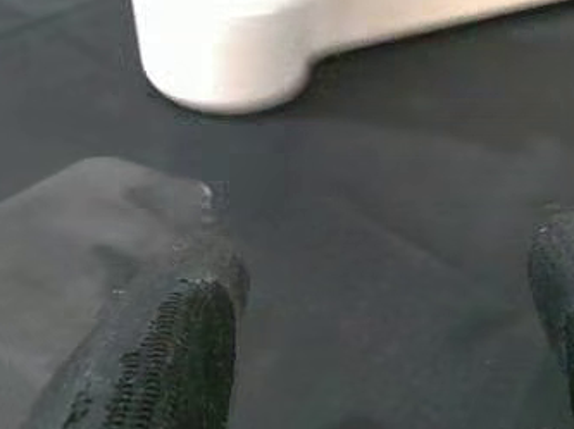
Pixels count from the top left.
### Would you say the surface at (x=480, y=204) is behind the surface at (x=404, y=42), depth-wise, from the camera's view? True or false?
False.

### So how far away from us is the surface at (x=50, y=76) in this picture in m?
~0.238 m.

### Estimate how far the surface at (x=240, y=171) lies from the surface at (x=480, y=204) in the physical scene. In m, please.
~0.074 m.

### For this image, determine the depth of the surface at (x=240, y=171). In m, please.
~0.213 m.

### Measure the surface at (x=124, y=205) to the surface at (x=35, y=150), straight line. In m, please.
~0.036 m.

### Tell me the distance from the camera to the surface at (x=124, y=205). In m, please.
~0.197 m.

